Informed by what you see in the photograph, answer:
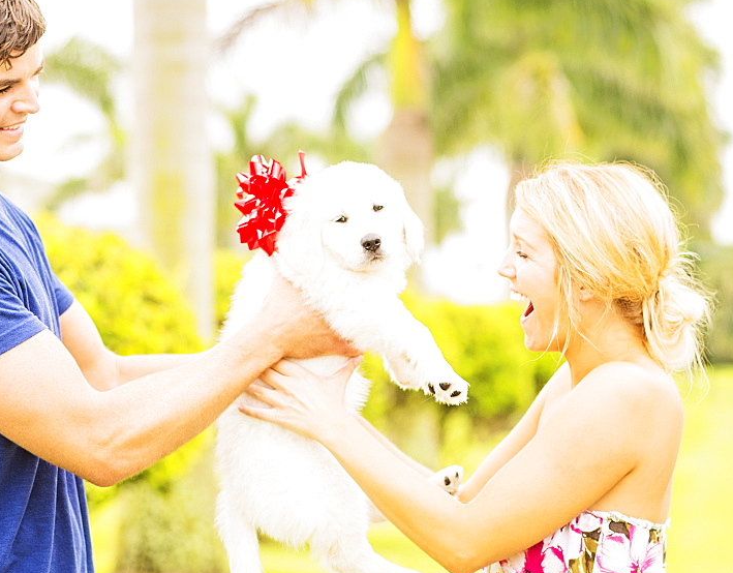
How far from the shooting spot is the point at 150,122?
7.98 meters

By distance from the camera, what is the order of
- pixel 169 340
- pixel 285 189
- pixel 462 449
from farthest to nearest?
pixel 462 449 > pixel 169 340 > pixel 285 189

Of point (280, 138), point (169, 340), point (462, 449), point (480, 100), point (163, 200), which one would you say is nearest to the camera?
point (169, 340)

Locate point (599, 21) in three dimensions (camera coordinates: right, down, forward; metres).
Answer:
(3.35, -3.82, 14.58)

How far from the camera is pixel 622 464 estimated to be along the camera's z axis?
2120 millimetres

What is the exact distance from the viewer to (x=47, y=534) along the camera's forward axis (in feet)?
7.02

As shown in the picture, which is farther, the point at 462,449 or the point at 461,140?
the point at 461,140

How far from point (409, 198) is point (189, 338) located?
8.79 meters

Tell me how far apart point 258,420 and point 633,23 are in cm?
1347

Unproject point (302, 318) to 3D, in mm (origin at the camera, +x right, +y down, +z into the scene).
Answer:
(-147, 72, 2268)

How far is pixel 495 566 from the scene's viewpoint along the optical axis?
2322mm

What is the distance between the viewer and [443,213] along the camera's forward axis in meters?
41.7

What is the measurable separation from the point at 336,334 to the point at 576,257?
573 mm

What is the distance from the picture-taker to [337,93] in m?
19.5

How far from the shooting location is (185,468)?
6697 mm

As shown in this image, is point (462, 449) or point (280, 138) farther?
point (280, 138)

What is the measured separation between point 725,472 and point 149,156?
12484 mm

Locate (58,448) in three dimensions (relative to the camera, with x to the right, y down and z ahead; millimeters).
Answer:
(-610, 320, 1929)

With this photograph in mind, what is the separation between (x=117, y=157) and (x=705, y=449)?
17.3m

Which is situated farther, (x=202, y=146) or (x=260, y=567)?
(x=202, y=146)

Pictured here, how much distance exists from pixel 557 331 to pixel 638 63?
13.3 metres

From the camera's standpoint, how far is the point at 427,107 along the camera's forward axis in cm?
1619

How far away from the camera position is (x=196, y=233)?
802 cm
